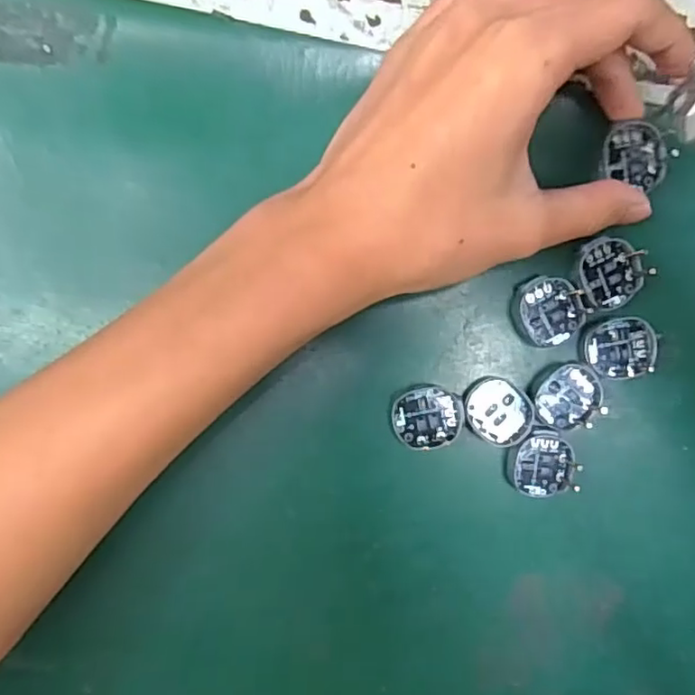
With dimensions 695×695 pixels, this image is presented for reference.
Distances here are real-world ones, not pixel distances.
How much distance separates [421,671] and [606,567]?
0.093 meters

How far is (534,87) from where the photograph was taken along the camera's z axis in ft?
0.627

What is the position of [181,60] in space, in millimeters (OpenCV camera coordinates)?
(-56, -101, 250)

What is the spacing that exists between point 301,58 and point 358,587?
210 millimetres

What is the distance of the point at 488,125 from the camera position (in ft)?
0.637

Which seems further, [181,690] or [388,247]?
[181,690]

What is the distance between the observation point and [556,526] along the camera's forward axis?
9.93 inches

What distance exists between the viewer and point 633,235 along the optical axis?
0.246 meters

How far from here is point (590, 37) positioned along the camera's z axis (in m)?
0.192

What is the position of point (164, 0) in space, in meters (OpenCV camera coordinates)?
(-0.062, -0.124, 0.255)

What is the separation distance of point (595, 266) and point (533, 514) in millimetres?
106

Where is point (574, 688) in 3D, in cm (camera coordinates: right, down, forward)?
(10.2, 15.2, 24.9)

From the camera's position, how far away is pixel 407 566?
254 mm

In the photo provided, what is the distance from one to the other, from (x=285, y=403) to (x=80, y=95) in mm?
132

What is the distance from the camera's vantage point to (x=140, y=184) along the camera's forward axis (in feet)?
0.829

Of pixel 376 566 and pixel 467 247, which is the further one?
pixel 376 566

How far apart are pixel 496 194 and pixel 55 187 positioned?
0.162 m

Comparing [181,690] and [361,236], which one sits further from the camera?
[181,690]

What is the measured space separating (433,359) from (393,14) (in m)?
0.132

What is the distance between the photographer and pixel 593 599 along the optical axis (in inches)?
9.92

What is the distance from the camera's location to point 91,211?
0.254 metres
